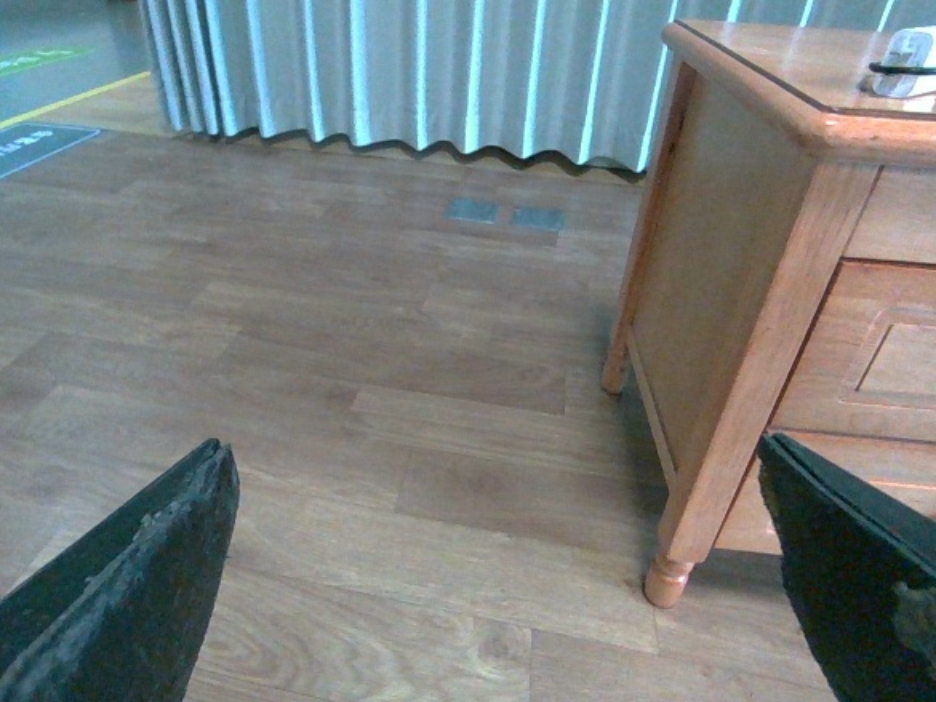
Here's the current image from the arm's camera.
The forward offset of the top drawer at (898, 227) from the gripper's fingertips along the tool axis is 31.1 cm.
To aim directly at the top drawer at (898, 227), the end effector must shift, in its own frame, down.
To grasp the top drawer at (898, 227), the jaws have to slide right.
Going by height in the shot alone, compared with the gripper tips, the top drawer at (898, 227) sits higher.
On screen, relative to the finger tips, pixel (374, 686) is lower.
